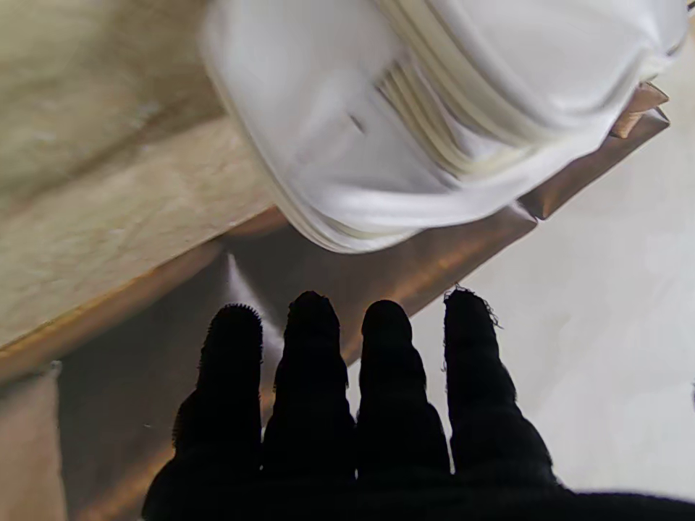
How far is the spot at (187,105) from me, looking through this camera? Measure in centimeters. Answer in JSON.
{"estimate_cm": 23.8}
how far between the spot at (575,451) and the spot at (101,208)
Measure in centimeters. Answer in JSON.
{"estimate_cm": 57.8}
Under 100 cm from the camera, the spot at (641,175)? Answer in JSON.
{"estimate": true}
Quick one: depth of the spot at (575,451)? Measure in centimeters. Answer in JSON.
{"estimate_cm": 48.5}
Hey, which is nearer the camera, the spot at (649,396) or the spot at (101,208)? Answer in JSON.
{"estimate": "spot at (101,208)"}
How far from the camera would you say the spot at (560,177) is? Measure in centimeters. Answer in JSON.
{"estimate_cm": 64.1}
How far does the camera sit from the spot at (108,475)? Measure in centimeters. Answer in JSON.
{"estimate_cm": 40.5}
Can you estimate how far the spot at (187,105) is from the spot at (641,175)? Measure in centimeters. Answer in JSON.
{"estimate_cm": 76.4}
